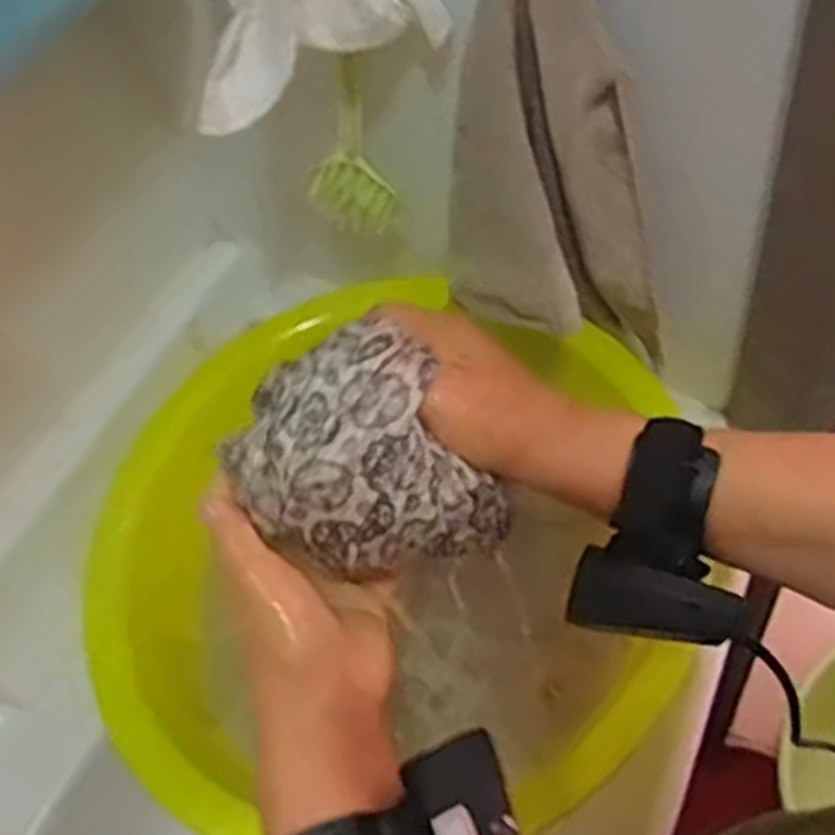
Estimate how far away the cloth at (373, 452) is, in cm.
39.5
